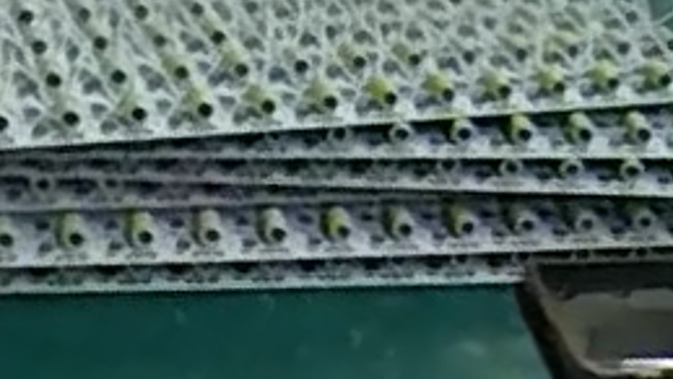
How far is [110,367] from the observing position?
50.0 cm

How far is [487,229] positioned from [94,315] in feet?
0.459

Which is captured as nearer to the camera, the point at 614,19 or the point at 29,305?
the point at 29,305

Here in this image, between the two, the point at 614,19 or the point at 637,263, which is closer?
the point at 637,263

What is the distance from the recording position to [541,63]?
0.607 m

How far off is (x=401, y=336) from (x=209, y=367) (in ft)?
0.215

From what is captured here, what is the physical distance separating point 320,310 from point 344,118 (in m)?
0.071

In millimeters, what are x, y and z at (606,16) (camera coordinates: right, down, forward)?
(112, -72, 644)

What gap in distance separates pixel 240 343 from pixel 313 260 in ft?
0.152

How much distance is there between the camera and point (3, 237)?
0.531 metres

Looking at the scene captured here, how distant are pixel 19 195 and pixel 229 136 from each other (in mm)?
74

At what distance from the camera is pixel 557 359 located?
49.7 centimetres

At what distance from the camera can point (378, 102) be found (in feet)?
1.853

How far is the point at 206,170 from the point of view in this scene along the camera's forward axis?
54.6cm

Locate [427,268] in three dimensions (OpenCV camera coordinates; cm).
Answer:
(3.2, 2.8, 55.1)

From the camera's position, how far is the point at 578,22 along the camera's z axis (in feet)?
2.108

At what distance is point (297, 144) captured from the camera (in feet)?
1.806

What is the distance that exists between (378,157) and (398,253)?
1.37 inches

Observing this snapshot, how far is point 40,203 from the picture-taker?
0.545 m

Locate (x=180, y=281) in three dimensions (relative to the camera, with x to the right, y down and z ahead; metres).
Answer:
(-0.053, 0.031, 0.538)
